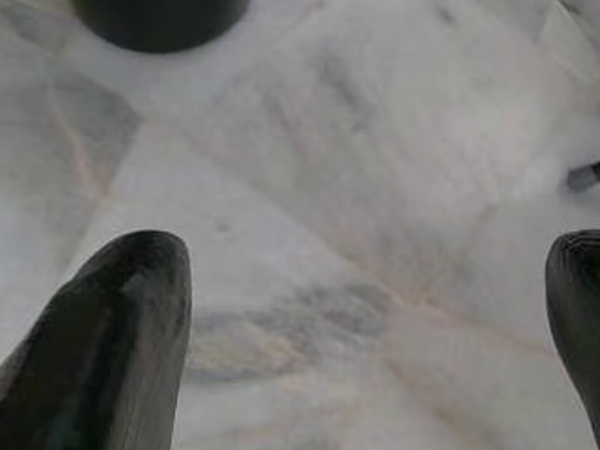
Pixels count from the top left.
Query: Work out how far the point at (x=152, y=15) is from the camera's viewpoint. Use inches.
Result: 30.7 in
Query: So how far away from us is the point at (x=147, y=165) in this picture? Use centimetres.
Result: 80.5 cm
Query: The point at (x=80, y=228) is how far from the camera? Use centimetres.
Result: 77.2 cm
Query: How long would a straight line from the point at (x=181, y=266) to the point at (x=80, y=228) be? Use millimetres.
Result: 711 mm
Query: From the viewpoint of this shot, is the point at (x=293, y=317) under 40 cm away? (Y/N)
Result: N
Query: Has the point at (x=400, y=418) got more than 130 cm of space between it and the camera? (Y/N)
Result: N
